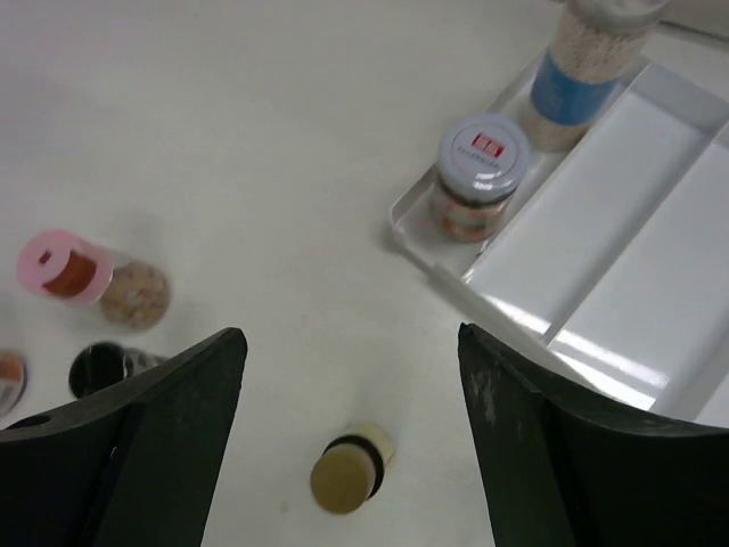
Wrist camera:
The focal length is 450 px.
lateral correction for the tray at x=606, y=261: Right.
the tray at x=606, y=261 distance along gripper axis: 164 millimeters.
